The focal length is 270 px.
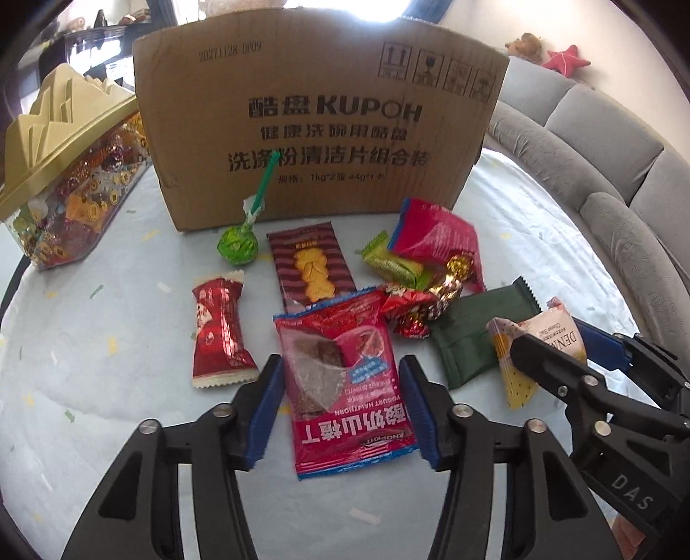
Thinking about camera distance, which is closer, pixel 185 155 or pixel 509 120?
pixel 185 155

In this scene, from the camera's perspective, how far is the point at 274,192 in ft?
0.544

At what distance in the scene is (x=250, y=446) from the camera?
6.6 cm

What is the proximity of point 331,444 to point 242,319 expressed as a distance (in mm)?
82

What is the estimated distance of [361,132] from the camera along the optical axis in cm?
14.1

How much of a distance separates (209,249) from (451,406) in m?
0.172

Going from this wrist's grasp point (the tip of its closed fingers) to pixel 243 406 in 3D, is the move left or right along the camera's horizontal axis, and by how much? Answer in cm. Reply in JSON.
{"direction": "left", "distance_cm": 3.3}

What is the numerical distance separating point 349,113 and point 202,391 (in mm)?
171

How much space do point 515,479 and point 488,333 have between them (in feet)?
0.312

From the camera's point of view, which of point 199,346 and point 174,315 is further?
point 174,315

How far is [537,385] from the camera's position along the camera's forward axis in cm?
9.8

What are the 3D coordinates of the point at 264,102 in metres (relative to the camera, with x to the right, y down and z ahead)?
(-0.042, -0.103, 0.112)

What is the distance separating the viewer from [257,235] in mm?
178

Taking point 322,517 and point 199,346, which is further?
point 199,346

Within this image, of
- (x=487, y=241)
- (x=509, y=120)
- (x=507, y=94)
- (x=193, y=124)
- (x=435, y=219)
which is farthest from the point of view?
(x=507, y=94)

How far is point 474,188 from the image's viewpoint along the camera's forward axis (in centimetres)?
25.6

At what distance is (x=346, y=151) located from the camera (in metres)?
0.151

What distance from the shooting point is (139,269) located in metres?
0.153

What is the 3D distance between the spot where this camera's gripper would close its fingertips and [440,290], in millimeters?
63

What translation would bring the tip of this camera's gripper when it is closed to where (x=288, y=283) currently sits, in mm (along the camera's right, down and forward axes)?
(-30, -40, 17)

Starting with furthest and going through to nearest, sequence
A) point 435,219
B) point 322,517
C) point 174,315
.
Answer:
point 435,219 → point 174,315 → point 322,517

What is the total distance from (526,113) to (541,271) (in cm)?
172.3

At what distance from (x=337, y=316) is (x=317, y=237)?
2.53 inches

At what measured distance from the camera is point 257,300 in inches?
5.81

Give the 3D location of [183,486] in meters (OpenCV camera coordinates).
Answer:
(-0.074, 0.091, 0.083)

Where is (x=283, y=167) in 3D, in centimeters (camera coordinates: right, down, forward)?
(-3.7, -7.9, 15.1)

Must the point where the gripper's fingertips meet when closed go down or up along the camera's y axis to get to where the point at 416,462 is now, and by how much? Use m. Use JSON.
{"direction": "down", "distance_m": 0.045}
